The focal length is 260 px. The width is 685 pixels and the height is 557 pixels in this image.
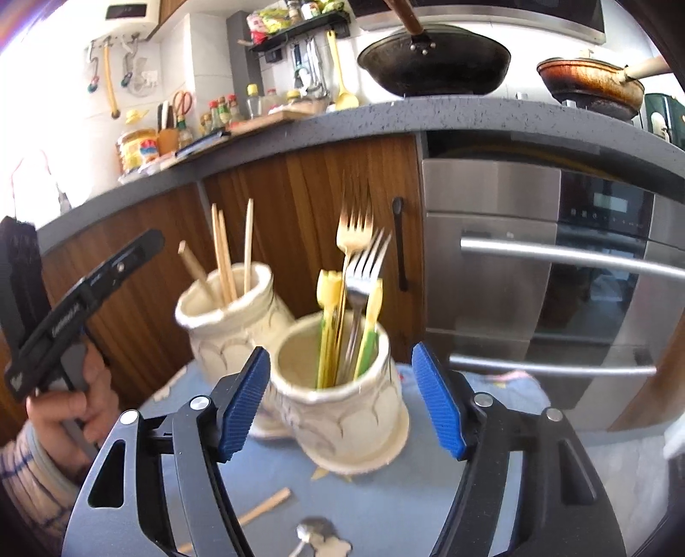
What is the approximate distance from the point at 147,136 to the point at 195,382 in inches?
34.78

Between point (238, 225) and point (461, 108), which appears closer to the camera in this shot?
point (461, 108)

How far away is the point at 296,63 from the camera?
2.336 feet

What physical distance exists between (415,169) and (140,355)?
60.4 centimetres

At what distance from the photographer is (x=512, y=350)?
39.4 centimetres

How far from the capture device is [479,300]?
14.96 inches

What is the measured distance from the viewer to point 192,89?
66.7 cm

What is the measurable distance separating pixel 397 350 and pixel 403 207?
0.946ft

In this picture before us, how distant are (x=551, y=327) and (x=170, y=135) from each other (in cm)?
119.8

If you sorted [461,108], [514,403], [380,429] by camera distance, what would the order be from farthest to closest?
[461,108]
[514,403]
[380,429]

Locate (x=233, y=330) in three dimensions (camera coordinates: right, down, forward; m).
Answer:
(-0.072, 0.031, 0.162)

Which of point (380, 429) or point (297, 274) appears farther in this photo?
point (297, 274)

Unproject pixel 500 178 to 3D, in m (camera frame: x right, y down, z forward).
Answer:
(0.206, -0.138, 0.281)

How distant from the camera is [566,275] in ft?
0.955

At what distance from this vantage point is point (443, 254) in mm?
372

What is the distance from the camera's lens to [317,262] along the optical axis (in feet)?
1.590

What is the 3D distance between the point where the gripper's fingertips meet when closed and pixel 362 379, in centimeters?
2.2

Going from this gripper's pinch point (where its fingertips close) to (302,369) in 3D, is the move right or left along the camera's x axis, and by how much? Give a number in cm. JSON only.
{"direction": "left", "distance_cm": 3.2}

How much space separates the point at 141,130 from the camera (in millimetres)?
597

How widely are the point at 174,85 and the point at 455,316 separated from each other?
125.5 cm

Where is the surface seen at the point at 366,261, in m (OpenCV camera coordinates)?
(0.017, -0.016, 0.190)

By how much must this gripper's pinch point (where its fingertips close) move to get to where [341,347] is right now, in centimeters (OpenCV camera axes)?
(-0.2, 1.1, 6.3)

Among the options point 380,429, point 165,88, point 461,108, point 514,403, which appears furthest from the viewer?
point 165,88

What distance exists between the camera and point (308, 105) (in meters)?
0.501

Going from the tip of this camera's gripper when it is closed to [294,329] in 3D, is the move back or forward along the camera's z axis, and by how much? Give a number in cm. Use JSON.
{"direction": "forward", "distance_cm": 5.9}

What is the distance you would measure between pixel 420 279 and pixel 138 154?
946 mm
